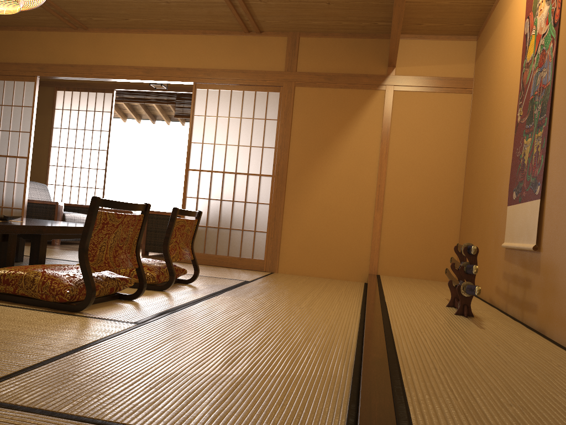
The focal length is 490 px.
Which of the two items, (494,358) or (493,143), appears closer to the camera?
(494,358)

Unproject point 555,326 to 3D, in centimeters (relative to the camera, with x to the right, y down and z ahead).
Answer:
(121, 46, 218)

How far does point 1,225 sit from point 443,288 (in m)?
3.25

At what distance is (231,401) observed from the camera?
134cm

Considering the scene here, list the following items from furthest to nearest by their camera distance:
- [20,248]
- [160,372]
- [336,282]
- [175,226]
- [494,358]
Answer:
1. [336,282]
2. [20,248]
3. [175,226]
4. [494,358]
5. [160,372]

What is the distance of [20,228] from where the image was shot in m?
2.78

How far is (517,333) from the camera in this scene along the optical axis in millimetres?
2258

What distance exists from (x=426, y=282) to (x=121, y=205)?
3.04 meters

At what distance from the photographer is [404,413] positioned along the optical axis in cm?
110

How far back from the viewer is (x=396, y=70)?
4900mm

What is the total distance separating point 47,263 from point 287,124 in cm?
261

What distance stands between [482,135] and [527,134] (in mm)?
1317

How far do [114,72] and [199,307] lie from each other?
3722 mm

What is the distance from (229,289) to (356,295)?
1014mm

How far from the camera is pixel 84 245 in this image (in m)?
2.27

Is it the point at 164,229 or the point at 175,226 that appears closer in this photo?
the point at 175,226

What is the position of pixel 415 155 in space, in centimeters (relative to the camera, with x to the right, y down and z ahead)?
(131, -66, 484)

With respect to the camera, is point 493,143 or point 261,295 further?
point 493,143

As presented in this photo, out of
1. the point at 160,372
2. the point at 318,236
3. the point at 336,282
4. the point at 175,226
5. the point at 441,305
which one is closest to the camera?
the point at 160,372

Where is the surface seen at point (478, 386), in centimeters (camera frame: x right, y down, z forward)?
(54, 46, 137)

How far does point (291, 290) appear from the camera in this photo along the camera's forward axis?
3762 millimetres

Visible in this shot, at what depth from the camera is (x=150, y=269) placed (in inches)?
125

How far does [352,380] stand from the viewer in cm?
162
